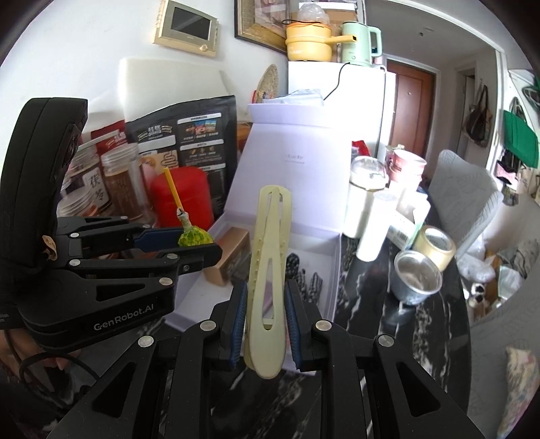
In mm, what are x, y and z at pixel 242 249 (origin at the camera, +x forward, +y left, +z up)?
(350, 39, -32)

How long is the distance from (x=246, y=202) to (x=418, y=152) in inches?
151.13

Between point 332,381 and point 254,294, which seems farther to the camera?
point 254,294

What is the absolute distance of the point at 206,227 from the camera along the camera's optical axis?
351mm

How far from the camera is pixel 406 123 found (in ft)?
8.51

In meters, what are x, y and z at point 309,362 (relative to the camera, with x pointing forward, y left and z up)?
(0.062, -0.016, -0.047)

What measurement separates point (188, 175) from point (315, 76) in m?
0.82

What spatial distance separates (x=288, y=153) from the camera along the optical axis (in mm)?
393

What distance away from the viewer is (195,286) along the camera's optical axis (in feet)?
1.05

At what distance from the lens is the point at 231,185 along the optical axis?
1.398 ft

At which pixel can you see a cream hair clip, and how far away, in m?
(268, 257), 0.118 m

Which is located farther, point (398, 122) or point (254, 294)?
point (398, 122)

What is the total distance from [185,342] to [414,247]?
469 millimetres

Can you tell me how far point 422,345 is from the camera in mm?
212

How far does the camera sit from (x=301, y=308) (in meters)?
0.09

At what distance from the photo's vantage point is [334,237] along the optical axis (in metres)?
0.35

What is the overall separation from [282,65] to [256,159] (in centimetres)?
88.4

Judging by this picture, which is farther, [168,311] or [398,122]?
[398,122]
